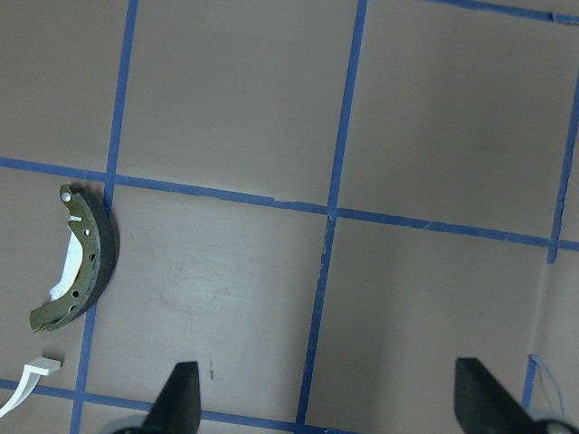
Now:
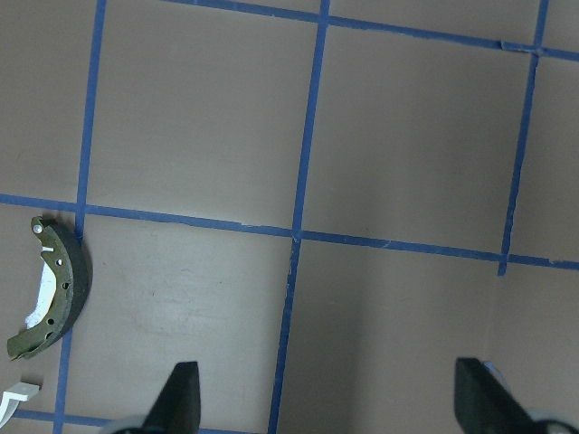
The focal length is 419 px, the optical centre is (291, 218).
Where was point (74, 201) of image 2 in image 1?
[104, 170]
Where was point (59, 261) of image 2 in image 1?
[86, 231]
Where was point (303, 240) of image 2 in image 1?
[339, 219]
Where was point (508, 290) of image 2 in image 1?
[558, 279]
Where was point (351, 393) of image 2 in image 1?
[385, 383]
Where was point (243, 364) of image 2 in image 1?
[272, 348]
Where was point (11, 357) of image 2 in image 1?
[33, 329]
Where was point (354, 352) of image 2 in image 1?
[389, 339]
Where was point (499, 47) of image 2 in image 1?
[551, 19]
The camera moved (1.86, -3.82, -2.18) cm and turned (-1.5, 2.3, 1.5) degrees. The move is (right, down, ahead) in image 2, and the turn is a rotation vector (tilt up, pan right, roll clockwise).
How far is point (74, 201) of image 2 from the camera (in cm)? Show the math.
Same point in image 1: (104, 170)
Lens distortion: small
Without the rotation = (104, 170) rotated by (1.5, -2.3, -1.5) degrees = (81, 163)
Disparity in y = 163 - 201 = -38 px
Pixels from centre = 163 - 218 = -55 px
Depth = (focal length * move down - pixels from centre * move ahead) / disparity = (419 * (-3.82) - (-55) * (-2.18)) / (-38) = (-1600.58 - 119.9) / (-38) = -1720.48 / (-38) = 45.3 cm
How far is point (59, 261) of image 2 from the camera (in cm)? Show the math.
Same point in image 1: (86, 231)
Lens distortion: small
Without the rotation = (86, 231) rotated by (1.5, -2.3, -1.5) degrees = (65, 226)
Disparity in y = 226 - 261 = -35 px
Pixels from centre = 226 - 218 = 8 px
Depth = (focal length * move down - pixels from centre * move ahead) / disparity = (419 * (-3.82) - 8 * (-2.18)) / (-35) = (-1600.58 - (-17.44)) / (-35) = -1583.14 / (-35) = 45.2 cm
